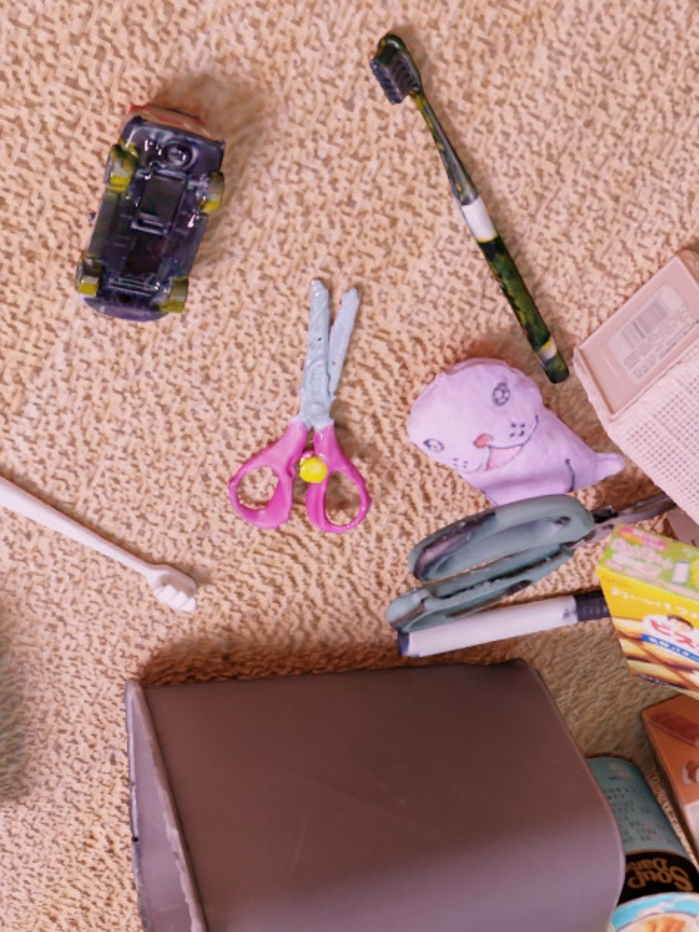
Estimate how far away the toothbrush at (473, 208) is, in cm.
57.6
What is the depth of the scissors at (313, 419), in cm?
61.2
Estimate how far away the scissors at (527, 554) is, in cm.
66.8
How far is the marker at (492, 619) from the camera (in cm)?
74.0
